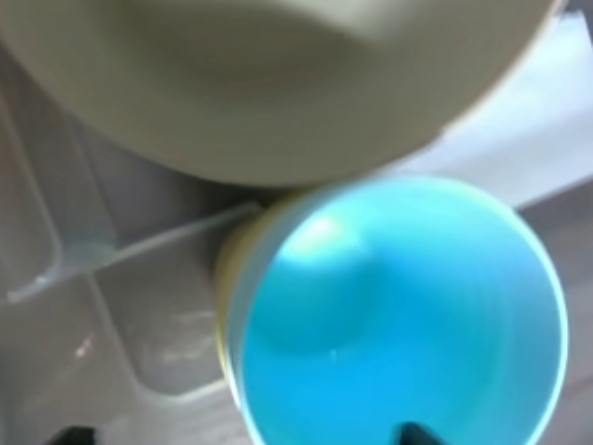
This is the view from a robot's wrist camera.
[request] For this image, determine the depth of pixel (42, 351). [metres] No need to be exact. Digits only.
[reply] 0.23
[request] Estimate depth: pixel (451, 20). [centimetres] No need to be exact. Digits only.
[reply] 19
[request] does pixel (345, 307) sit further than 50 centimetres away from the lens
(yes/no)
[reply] No.
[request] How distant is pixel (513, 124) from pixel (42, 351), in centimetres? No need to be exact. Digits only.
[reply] 22
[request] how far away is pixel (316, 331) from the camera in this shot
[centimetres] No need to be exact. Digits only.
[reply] 22
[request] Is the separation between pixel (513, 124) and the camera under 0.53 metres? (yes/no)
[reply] Yes.
